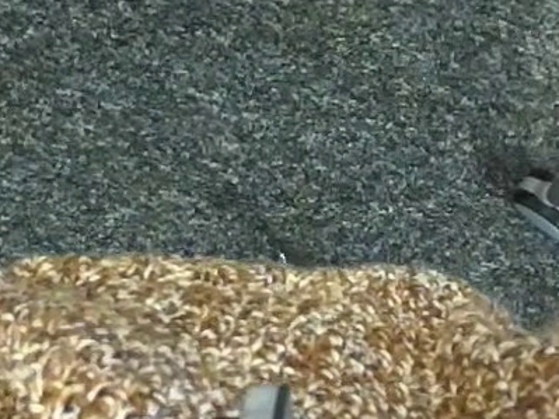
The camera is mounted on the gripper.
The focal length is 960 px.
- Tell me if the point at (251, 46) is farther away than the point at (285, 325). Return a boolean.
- True
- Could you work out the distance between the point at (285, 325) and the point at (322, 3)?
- Approximately 67.4 centimetres
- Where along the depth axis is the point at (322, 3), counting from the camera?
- Approximately 89.4 centimetres
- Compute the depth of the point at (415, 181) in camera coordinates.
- Approximately 91.7 centimetres
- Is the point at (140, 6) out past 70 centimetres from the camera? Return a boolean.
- True
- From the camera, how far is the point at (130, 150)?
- Approximately 88.3 centimetres
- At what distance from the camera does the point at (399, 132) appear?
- Approximately 91.2 centimetres
